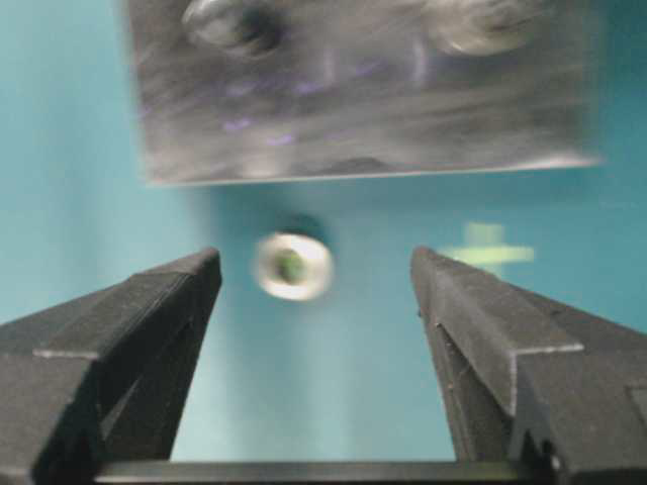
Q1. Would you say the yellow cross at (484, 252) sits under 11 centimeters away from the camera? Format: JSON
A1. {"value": false}

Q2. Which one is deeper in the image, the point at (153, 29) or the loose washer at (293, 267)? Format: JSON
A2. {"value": "loose washer at (293, 267)"}

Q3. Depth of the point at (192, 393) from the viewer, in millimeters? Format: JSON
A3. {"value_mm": 269}

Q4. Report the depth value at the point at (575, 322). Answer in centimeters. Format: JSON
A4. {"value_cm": 10.1}

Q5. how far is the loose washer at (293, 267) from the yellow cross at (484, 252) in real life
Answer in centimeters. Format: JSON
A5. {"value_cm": 7.2}

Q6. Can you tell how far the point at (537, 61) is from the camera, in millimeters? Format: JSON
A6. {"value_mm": 204}

